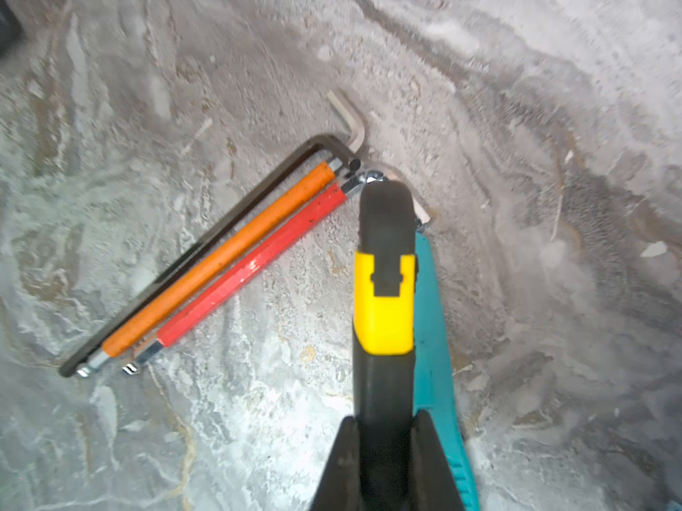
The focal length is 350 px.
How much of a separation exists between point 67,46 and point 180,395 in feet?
0.810

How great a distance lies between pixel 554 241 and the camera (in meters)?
0.175

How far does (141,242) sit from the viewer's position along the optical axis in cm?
22.6

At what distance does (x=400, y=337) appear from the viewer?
3.17 inches

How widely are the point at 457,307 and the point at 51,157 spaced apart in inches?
10.96

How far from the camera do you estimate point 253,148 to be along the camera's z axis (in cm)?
22.0

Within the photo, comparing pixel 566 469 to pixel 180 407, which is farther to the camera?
pixel 180 407

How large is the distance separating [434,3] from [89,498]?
1.107ft

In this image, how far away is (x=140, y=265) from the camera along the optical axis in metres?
0.224

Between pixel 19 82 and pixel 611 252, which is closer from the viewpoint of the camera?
pixel 611 252

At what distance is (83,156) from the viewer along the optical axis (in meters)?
0.245

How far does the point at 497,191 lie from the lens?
0.185 m

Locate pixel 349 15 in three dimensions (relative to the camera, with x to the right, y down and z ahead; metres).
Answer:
(0.006, -0.148, 0.220)

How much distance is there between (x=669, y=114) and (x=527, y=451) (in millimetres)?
187

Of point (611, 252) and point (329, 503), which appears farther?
point (611, 252)

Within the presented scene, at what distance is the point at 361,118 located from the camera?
208 millimetres

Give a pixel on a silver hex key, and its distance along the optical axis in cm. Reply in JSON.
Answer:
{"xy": [352, 118], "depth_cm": 19.9}

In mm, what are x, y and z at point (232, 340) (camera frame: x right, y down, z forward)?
(-60, 44, 204)
